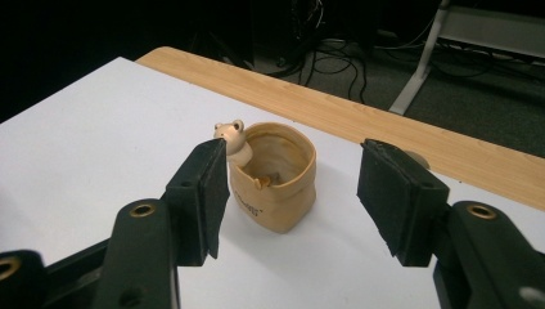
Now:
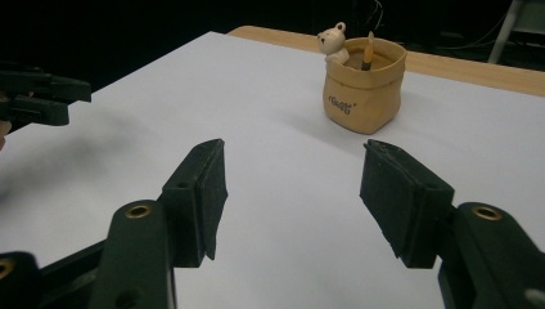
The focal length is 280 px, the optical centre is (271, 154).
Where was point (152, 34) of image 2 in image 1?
[59, 37]
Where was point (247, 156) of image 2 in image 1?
hidden
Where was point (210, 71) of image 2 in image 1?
[110, 120]
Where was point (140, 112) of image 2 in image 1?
[12, 186]
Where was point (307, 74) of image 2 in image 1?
hidden
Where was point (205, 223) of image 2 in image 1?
on the gripper
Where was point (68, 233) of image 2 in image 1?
out of view
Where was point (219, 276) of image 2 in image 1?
out of view
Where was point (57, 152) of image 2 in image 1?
out of view
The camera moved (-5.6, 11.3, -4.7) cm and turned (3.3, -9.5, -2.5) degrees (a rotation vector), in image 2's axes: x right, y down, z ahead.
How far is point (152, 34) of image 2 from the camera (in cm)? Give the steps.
Match in image 1: (59, 37)
Lens distortion: small
Corrected for the turn = (59, 37) rotated by (-3.3, 9.5, 2.5) degrees = (132, 59)
Shift in y = 59 - 34 = 25 px
Pixels from centre = 59 - 154 = -95 px
Depth = (focal length · move down - pixels from centre · move ahead) / shift = (280 · 11.3 - (-95) · (-4.7)) / 25 = (3164 - 446.5) / 25 = 2717.5 / 25 = 108.7 cm
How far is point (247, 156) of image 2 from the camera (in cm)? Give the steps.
Match in image 1: hidden, so can't triangulate
Estimated depth ≈ 31.7 cm
